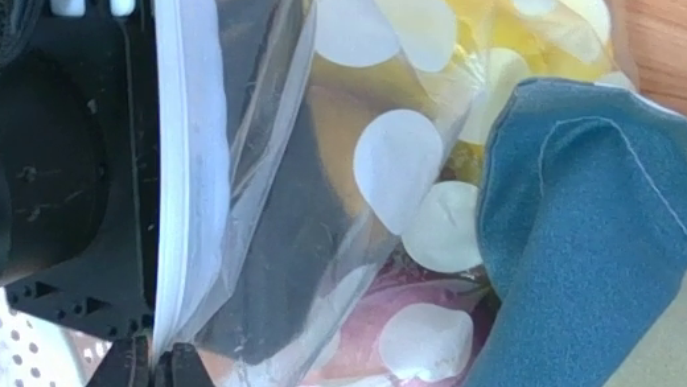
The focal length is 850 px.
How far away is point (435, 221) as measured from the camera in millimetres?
278

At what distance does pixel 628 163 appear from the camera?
261 mm

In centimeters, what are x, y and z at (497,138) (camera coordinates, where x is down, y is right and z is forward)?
(-1.5, 4.3, 26.5)

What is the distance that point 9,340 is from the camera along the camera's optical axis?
1.187 feet

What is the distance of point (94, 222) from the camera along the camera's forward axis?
0.185 metres

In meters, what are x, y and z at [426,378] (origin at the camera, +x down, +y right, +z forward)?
(0.058, 0.025, 0.276)

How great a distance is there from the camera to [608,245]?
248 millimetres

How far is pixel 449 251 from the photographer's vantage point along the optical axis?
27.9cm

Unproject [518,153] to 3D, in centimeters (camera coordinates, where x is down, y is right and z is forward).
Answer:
(-1.1, 4.8, 26.4)

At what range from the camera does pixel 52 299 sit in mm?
209

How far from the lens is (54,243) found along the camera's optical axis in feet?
0.576

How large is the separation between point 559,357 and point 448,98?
88 millimetres

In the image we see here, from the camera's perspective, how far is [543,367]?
9.08 inches

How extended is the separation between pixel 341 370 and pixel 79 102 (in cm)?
13.2
